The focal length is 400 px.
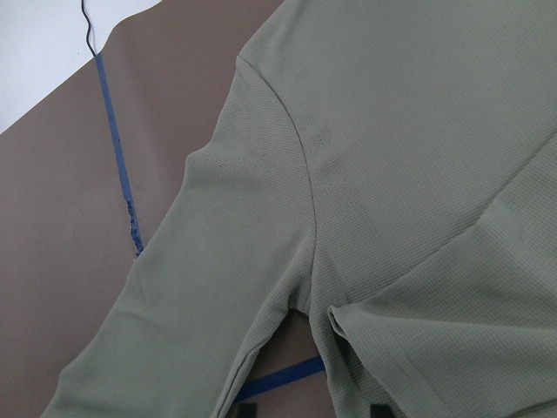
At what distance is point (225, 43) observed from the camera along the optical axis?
15.09 inches

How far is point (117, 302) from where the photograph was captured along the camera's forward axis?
0.37 meters

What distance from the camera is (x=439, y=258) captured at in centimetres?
25.3

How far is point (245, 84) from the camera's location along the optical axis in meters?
0.36

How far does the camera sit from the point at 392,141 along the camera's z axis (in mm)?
286

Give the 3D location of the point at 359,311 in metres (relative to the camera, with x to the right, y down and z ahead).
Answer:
(0.053, 0.068, 0.264)

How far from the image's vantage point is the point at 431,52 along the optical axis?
289 mm

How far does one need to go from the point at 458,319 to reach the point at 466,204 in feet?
0.23

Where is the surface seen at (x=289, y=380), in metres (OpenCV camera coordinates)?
(0.007, 0.123, 0.285)

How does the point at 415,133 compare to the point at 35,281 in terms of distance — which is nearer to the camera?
the point at 415,133

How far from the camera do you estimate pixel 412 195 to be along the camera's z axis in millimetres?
272

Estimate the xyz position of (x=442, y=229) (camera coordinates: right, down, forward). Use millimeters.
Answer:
(105, 14, 259)

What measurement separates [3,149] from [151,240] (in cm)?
30.7

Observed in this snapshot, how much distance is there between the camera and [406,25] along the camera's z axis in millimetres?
302

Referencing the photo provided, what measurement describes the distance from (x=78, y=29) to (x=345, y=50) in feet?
1.89

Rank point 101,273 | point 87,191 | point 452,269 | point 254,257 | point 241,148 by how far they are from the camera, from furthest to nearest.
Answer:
point 87,191
point 101,273
point 241,148
point 254,257
point 452,269

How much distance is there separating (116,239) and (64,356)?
0.12 meters

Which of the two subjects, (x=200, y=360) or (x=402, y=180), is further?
(x=200, y=360)

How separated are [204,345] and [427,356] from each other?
170mm

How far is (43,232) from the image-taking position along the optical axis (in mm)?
447

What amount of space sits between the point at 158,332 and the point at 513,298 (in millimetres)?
268

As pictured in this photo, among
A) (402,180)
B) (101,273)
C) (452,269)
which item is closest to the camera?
(452,269)

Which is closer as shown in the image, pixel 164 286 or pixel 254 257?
pixel 254 257
